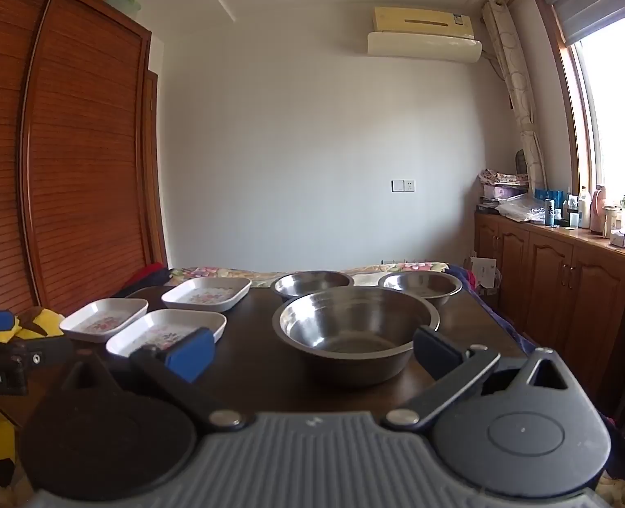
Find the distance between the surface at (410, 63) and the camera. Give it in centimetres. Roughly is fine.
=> 192
